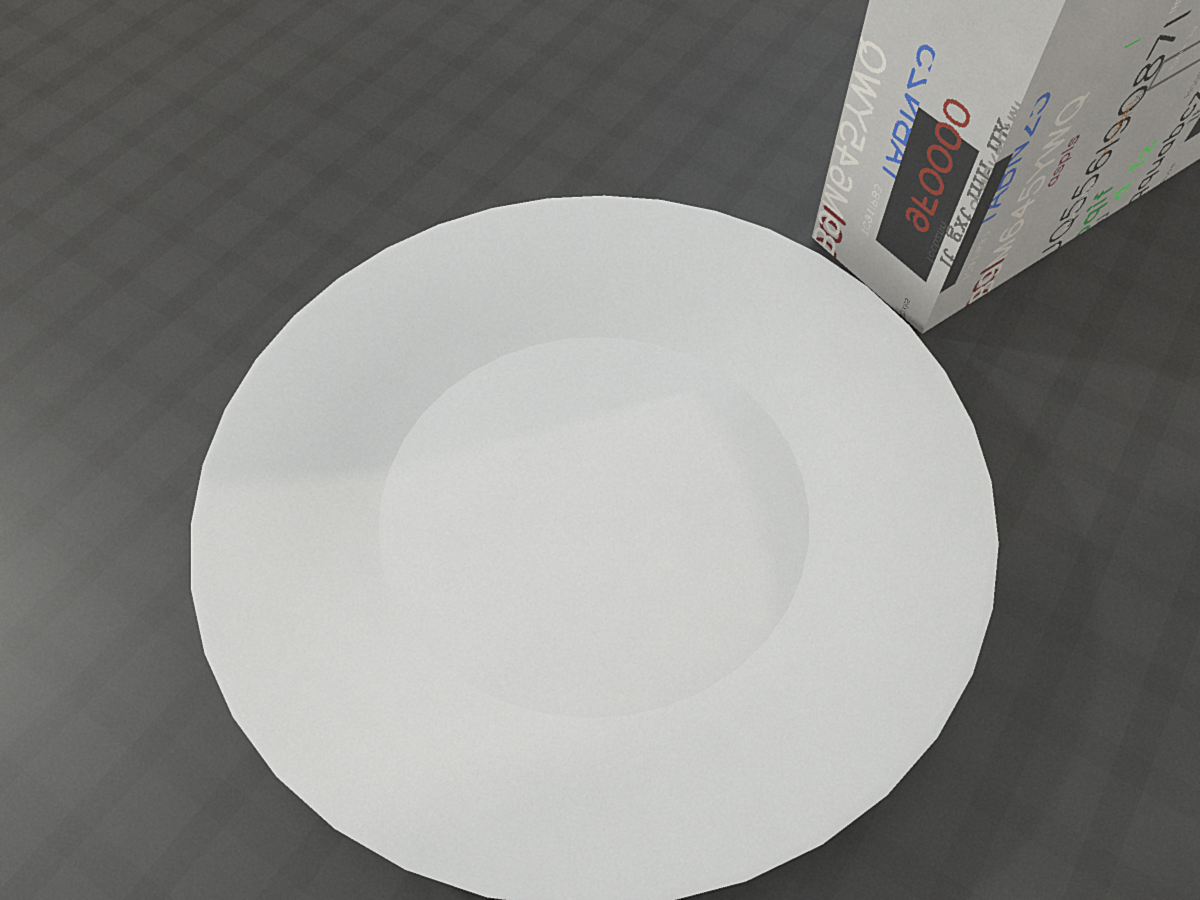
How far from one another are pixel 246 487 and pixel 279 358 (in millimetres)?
47

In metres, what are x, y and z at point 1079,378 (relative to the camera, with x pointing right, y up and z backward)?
(0.165, 0.025, -0.326)

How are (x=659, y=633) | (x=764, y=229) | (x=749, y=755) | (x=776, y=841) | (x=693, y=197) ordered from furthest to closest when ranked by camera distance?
(x=693, y=197), (x=764, y=229), (x=659, y=633), (x=749, y=755), (x=776, y=841)

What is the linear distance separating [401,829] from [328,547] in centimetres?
9.0

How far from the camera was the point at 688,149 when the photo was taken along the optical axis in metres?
0.391

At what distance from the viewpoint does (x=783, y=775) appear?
241mm

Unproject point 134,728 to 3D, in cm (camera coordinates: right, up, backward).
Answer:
(-13.1, -7.8, -26.6)

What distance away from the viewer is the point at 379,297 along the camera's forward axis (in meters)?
0.325

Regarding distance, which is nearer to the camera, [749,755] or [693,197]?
[749,755]

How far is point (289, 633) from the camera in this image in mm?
264

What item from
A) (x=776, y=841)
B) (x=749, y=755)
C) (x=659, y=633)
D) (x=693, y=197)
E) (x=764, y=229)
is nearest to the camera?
(x=776, y=841)

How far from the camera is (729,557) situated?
28.7 centimetres

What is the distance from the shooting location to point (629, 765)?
25.0 cm

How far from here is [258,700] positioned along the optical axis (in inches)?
9.75

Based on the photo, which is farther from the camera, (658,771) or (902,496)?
(902,496)

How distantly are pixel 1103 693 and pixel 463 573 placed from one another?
0.187m

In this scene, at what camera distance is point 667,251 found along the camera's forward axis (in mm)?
337

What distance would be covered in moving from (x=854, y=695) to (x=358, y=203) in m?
0.262

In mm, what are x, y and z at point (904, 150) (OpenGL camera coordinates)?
(96, 94, -299)

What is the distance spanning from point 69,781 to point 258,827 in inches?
2.18

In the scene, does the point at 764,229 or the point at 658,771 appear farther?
the point at 764,229

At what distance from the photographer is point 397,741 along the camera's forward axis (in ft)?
0.820

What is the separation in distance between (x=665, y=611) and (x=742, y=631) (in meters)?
0.023
